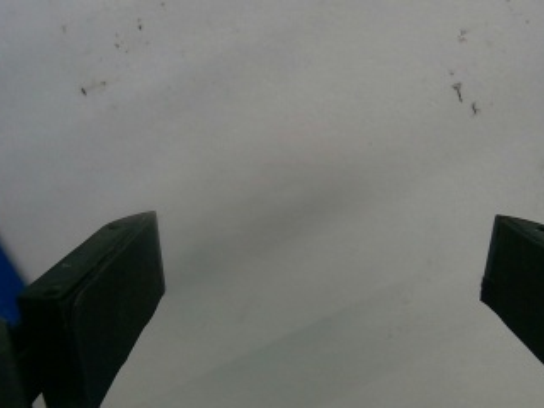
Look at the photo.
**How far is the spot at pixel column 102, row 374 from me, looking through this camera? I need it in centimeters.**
6.9 centimeters

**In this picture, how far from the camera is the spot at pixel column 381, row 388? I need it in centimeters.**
16.5 centimeters

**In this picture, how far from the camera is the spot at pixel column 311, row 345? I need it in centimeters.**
16.1 centimeters

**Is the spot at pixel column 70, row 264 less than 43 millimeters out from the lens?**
no

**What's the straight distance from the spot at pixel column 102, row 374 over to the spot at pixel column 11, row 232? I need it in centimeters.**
10.9 centimeters

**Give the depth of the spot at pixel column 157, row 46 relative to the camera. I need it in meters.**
0.138 meters

